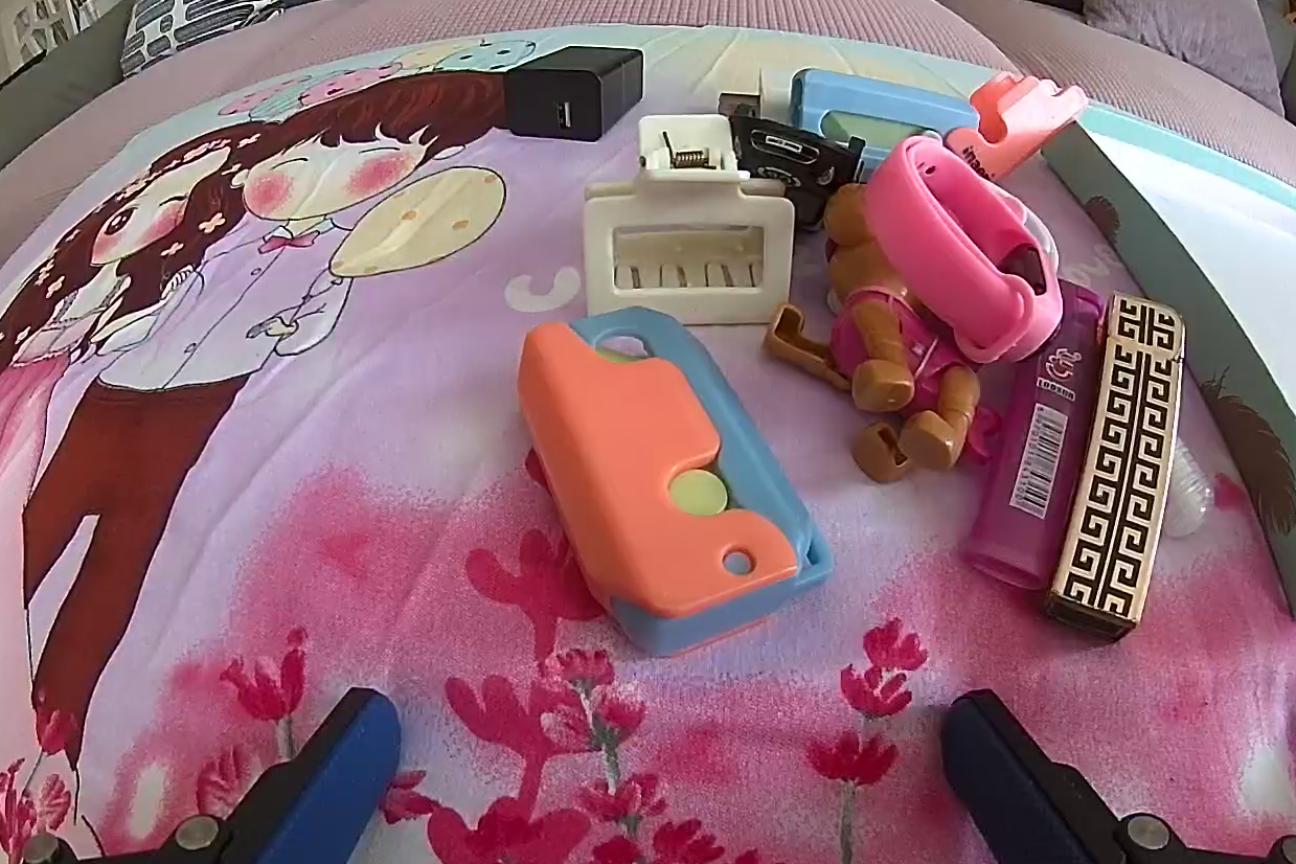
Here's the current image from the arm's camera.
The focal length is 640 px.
Q1. If this photo were cut into a left photo and a right photo, which one, right or left, would the gold patterned bar mostly be missing from?
A1. left

Q2. Suppose you stand behind the camera facing the same way. Which shoulder, left or right, is the gold patterned bar closer to?
A2. right

